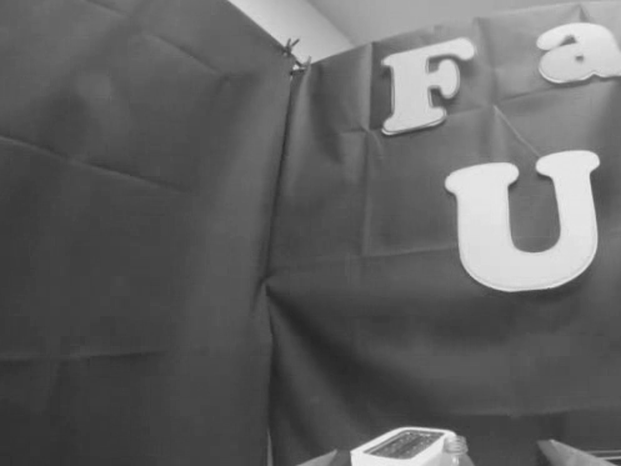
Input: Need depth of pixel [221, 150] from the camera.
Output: 108 cm
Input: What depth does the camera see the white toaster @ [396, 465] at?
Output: 46 cm
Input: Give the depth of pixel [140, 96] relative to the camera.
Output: 90 cm
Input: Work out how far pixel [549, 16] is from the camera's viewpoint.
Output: 91 cm
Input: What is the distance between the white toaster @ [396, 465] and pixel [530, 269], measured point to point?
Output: 51 cm
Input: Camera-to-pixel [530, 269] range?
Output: 71 cm
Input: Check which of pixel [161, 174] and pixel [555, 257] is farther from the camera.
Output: pixel [161, 174]
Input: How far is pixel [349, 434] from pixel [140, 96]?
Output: 109 cm
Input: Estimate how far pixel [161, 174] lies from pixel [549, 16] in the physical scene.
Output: 120 cm
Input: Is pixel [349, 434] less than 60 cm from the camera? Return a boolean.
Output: false
